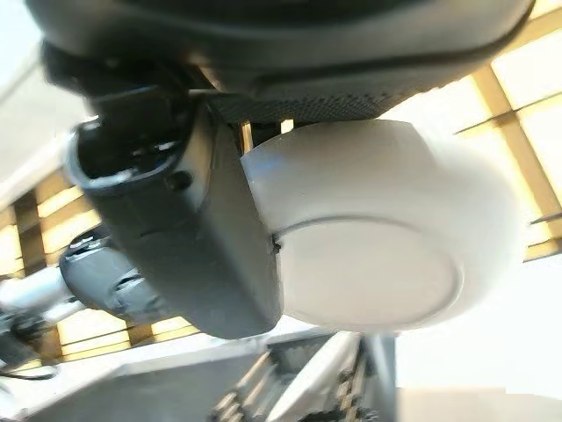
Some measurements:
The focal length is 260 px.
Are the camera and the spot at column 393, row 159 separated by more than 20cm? nope
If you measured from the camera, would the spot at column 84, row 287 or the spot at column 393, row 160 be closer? the spot at column 393, row 160
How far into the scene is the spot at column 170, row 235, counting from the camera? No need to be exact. 6cm
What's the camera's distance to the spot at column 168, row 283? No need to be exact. 8cm
